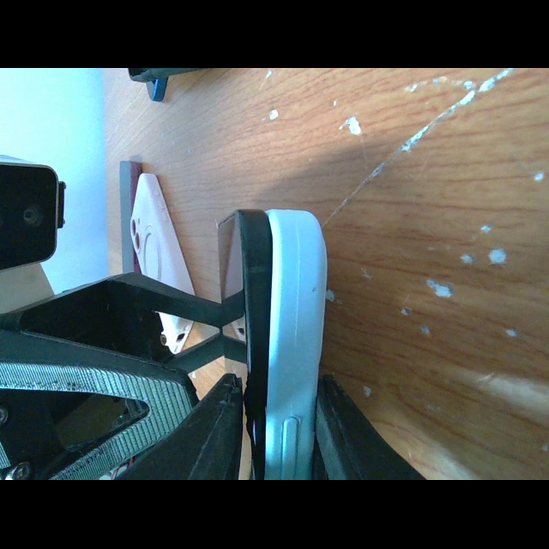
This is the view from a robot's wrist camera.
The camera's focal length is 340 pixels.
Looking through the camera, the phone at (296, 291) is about 0.073 metres away.
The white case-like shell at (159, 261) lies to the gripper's left.
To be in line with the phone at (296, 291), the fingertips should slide 0.003 metres right.
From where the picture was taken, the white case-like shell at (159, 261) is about 0.258 metres away.
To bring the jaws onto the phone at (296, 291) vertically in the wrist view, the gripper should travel 0.036 metres up.
